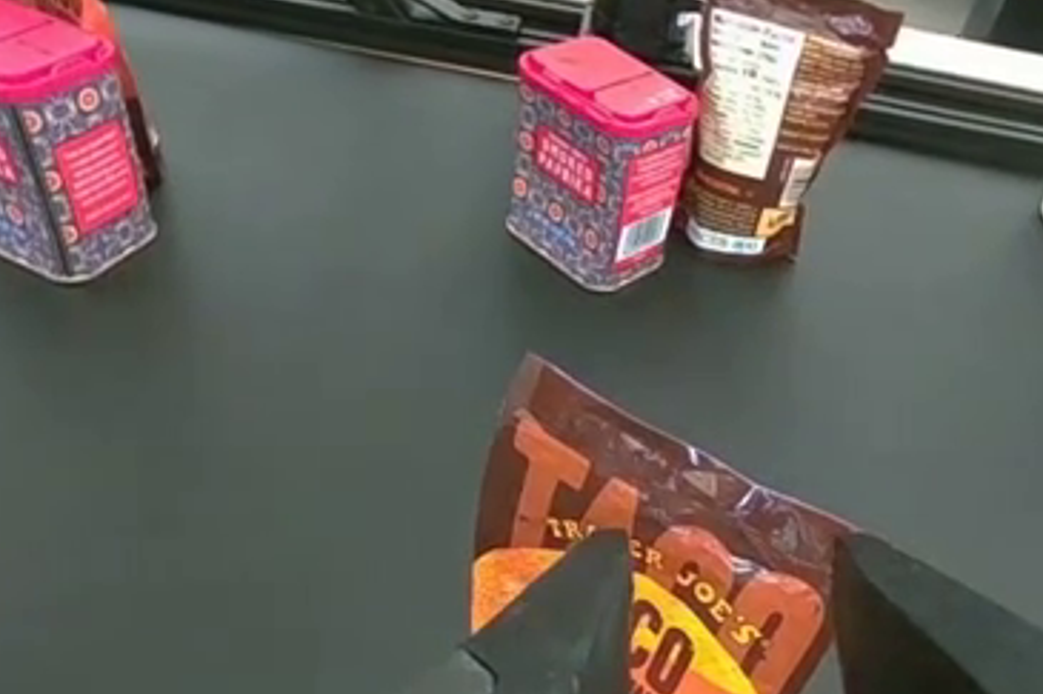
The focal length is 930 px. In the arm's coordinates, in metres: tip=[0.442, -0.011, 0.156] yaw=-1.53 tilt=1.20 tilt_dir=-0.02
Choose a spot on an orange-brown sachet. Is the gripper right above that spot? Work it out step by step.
Orange-brown sachet: pixel (655, 646)
Spot straight below the gripper: below the picture
Gap right in the picture ≈ 0.004 m
Gap up in the picture ≈ 0.042 m
Picture right, in the arm's axes = (cos(yaw), sin(yaw)) = (cos(-1.53), sin(-1.53)) = (0.041, -0.999)
Picture up, in the arm's axes = (-sin(yaw), cos(yaw)) = (0.999, 0.041)
Move = gap right × picture right + gap up × picture up = 0.004 × (0.041, -0.999) + 0.042 × (0.999, 0.041) = (0.042, -0.002) m
Goal = tip + move = (0.442, -0.011) + (0.042, -0.002) = (0.484, -0.013) m
Distance to move = √(0.042² + (-0.002)²) = 0.042 m
Lined up (within 0.02 m)? 0.042 ≥ 0.02, so no
